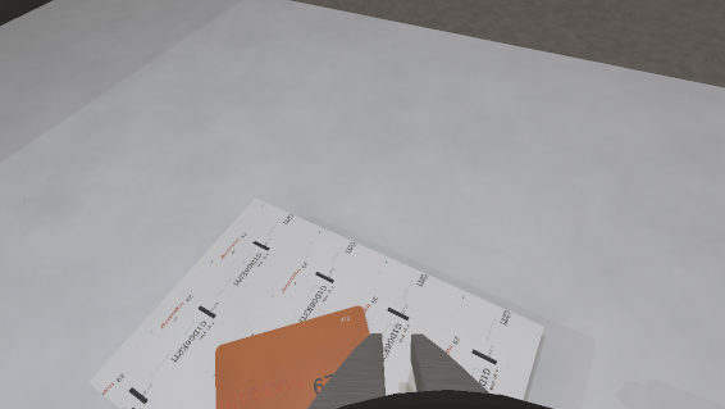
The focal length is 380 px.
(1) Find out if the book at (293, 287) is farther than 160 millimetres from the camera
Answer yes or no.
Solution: yes
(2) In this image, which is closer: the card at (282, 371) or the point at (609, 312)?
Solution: the card at (282, 371)
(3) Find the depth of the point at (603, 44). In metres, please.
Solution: Roughly 2.002 metres.
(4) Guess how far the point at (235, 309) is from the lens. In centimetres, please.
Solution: Around 23.2 centimetres.
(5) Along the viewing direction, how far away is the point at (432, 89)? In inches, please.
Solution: Estimated at 15.6 inches.
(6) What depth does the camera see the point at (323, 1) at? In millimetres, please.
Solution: Roughly 2599 millimetres.
